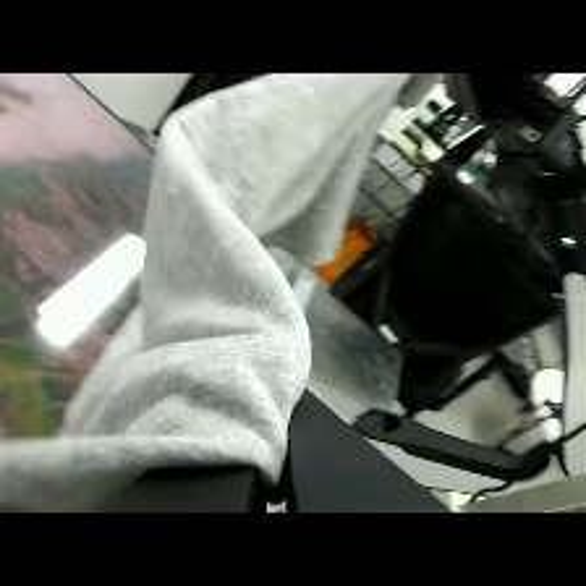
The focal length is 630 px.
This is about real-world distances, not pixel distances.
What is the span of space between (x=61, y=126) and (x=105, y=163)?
0.09m

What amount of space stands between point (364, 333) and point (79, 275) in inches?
25.17

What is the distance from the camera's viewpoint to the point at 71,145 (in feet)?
3.36

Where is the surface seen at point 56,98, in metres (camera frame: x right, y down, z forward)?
(-0.373, -0.353, 1.080)

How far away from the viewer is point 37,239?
0.84 meters

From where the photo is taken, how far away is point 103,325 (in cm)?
82.6

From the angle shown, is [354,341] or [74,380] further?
[354,341]

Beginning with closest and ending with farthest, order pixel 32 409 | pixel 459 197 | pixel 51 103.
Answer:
1. pixel 32 409
2. pixel 51 103
3. pixel 459 197

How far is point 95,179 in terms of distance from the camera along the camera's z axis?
1.01 m

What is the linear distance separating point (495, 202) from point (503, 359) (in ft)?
1.72

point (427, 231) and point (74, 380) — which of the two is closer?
point (74, 380)

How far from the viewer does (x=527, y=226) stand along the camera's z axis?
5.203 feet

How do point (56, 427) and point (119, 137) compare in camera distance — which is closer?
point (56, 427)

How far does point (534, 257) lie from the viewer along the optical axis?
1558mm

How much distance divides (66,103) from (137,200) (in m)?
0.22

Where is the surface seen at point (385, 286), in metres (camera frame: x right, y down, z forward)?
(0.327, -0.048, 1.822)

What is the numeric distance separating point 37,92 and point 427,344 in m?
1.17

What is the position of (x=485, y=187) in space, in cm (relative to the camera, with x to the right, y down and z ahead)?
(55.8, -30.5, 165.2)

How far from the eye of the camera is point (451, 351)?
1724 mm

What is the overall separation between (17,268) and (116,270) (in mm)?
155

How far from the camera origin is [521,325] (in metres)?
1.61

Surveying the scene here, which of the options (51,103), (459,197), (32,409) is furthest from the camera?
(459,197)

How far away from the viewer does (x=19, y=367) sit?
2.300 ft
